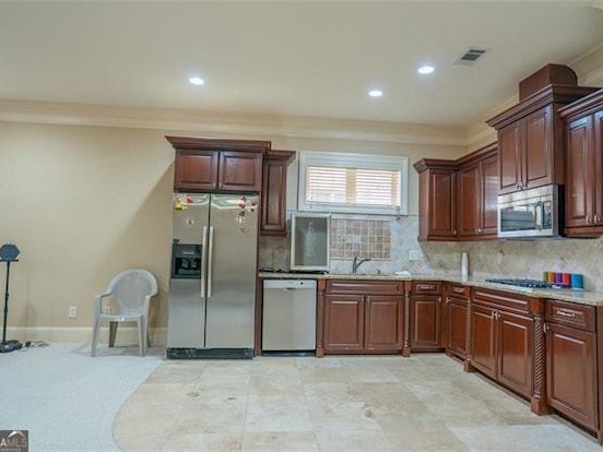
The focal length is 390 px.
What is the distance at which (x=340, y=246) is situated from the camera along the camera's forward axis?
16.6 feet

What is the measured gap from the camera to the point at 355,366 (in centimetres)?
406

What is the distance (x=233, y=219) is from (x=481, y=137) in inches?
130

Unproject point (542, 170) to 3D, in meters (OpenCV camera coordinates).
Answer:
(1.95, -0.45, 3.12)

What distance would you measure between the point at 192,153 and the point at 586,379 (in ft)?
12.9

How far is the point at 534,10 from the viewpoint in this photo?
8.81ft

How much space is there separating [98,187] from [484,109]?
4.78 meters

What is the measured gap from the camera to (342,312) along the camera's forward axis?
4.41m

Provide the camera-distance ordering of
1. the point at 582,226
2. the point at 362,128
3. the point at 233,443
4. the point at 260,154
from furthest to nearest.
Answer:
the point at 362,128 → the point at 260,154 → the point at 582,226 → the point at 233,443

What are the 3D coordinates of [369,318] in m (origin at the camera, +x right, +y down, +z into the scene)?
(0.78, 1.05, 4.42)

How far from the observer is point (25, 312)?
4764 millimetres

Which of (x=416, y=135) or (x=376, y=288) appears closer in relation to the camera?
(x=376, y=288)

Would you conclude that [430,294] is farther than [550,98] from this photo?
Yes

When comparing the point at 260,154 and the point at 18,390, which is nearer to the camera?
the point at 18,390

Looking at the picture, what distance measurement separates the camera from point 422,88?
407cm

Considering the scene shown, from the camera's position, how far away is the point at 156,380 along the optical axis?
138 inches

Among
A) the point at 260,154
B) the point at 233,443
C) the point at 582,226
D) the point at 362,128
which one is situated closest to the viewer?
the point at 233,443

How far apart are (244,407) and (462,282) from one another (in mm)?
2503

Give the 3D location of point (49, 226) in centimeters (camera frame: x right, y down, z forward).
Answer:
(-305, 1, 485)

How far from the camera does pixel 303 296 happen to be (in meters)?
4.38

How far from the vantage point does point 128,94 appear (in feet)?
14.7

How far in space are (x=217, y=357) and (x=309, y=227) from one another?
5.97 ft

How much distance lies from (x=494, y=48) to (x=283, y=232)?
2.83 metres
